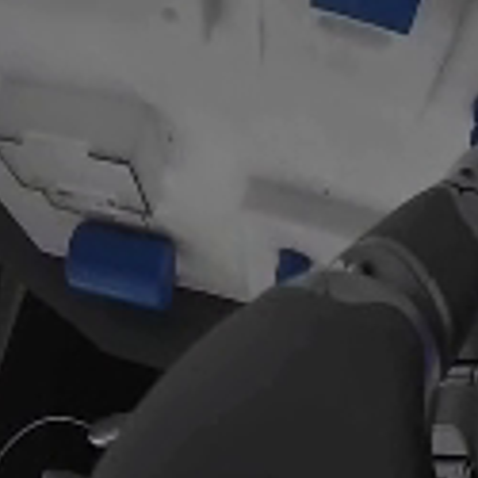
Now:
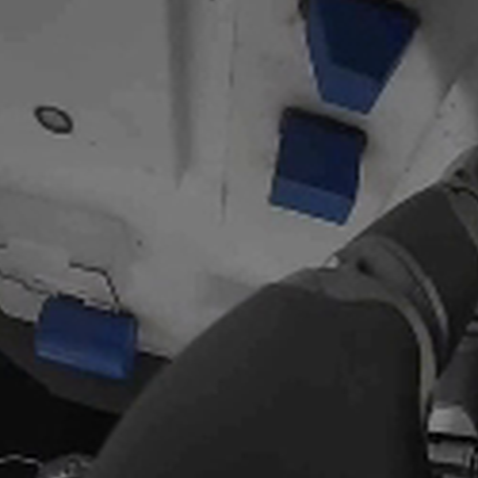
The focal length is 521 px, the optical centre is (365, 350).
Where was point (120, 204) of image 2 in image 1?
[146, 81]
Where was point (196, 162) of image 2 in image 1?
[229, 6]
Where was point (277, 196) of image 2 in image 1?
out of view
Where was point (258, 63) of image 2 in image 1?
out of view
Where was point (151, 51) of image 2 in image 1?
out of view
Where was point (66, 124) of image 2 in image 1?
out of view
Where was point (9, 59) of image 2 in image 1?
out of view
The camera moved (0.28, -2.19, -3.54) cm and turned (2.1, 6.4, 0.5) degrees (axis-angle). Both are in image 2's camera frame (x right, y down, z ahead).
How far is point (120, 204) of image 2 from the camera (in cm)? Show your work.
In image 1: (146, 81)
Lens distortion: too large to triangulate
Estimated depth ≈ 19.3 cm
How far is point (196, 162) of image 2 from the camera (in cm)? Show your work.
In image 1: (229, 6)
Lens distortion: too large to triangulate
Estimated depth ≈ 16.5 cm
